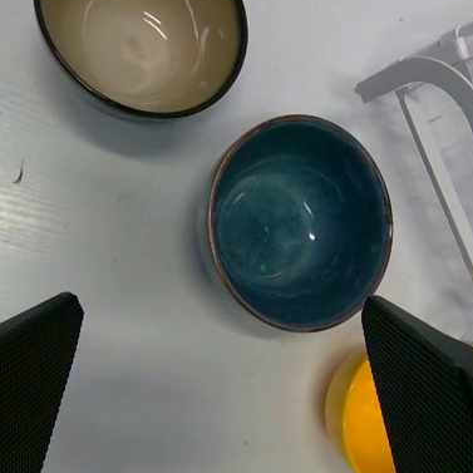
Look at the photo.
If an object sitting exactly at the photo's centre swapped places with the yellow bowl at (x=364, y=448), which way would the yellow bowl at (x=364, y=448) move, left or right?
Left.
Which way, left or right, should you tell someone standing in front of the camera and facing it to turn so the cream-inside bowl at (x=142, y=19) is straight ahead?
Right.
